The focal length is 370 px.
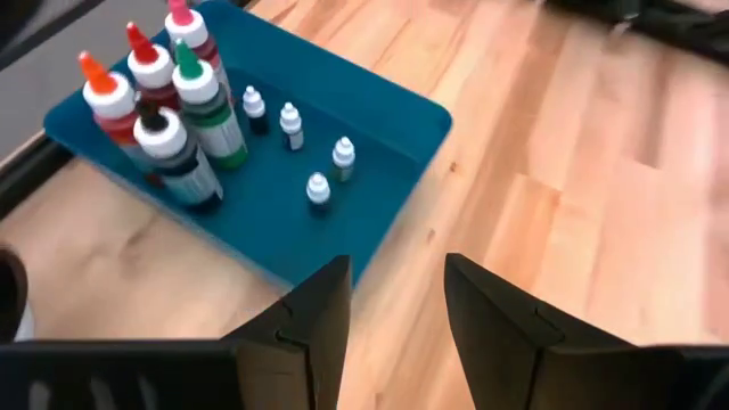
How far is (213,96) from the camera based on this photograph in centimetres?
25.8

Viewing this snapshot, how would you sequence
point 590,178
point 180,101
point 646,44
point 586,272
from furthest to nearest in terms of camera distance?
point 646,44
point 590,178
point 586,272
point 180,101

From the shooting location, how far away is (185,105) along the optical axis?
10.10 inches

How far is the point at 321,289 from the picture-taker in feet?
0.26

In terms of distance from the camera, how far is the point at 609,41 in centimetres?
46.5

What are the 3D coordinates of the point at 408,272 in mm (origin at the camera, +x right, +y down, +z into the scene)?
(34, 52, 301)

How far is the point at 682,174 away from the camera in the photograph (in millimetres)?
375

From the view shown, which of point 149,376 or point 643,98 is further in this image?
point 643,98

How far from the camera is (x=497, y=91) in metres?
0.41

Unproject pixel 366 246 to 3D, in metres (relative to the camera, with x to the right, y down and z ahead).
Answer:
(-0.001, 0.032, 0.308)

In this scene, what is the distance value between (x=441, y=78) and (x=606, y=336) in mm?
388

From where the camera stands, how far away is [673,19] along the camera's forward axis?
45.7 centimetres

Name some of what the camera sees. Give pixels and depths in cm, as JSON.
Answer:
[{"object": "small dropper bottles", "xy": [317, 190], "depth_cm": 28.8}]

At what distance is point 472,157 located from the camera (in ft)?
1.19

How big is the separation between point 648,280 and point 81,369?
15.56 inches

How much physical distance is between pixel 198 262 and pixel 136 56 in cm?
15.3

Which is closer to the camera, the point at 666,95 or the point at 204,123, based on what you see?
the point at 204,123

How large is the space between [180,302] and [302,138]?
168 millimetres
